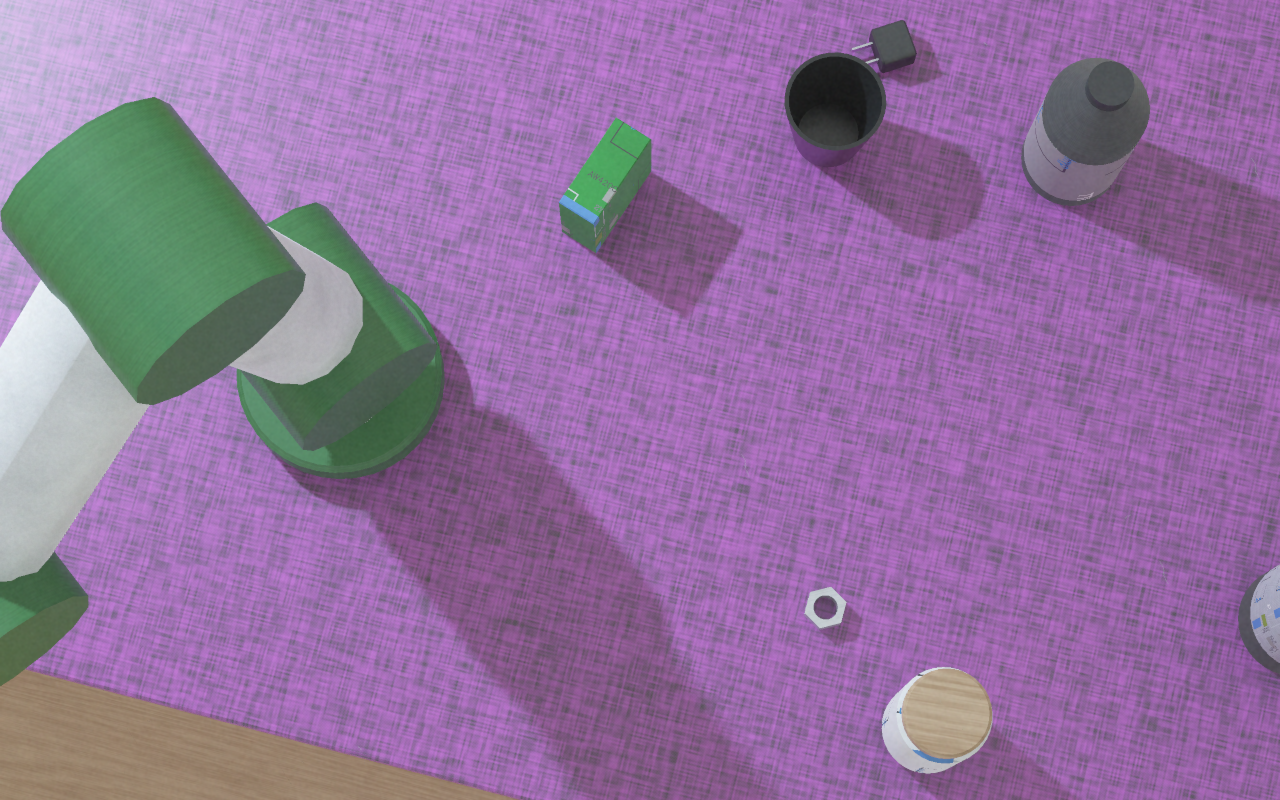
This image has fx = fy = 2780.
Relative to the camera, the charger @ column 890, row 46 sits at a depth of 1.97 meters.
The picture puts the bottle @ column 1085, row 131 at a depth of 1.84 meters.
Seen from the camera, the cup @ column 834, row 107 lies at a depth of 1.98 meters.
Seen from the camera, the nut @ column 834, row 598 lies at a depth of 1.91 meters.
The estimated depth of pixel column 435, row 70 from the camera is 1.99 meters.
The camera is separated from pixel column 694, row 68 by 1.99 meters.
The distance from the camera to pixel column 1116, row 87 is 1.80 meters.
